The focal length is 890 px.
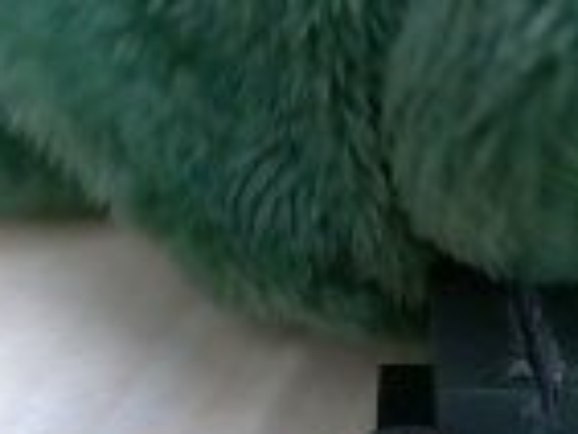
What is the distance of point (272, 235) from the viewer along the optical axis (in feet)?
0.30

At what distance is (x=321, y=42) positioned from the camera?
0.08 meters

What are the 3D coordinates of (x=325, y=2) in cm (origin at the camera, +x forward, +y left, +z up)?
(8.2, -0.4, 1.9)

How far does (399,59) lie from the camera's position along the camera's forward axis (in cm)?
7.9

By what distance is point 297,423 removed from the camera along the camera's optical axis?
0.12 m

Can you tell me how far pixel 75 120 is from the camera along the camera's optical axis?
95 millimetres

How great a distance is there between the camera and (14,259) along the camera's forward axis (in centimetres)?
12.8

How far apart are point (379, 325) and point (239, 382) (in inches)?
1.22

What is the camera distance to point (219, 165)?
0.299ft

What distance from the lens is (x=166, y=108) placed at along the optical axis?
9.2 centimetres

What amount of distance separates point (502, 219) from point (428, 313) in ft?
0.05

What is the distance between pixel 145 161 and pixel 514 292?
0.04 metres

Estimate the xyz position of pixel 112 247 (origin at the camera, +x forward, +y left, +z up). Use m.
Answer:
(0.129, 0.024, -0.004)

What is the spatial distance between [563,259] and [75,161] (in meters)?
0.05

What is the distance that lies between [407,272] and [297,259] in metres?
0.01

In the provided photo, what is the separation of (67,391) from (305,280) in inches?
1.70

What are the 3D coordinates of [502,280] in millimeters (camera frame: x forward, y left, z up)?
(87, -22, -6)

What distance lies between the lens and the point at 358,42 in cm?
8.1
